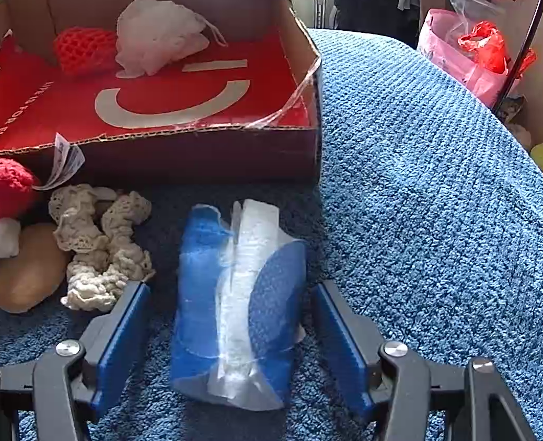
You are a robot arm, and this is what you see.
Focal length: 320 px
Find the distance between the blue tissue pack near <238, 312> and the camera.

10.0 cm

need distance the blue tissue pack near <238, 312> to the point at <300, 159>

8.3 cm

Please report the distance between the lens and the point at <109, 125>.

21.2 cm

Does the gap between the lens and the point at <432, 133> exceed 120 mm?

yes

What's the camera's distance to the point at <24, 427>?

7.8 cm

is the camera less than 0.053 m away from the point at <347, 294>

no

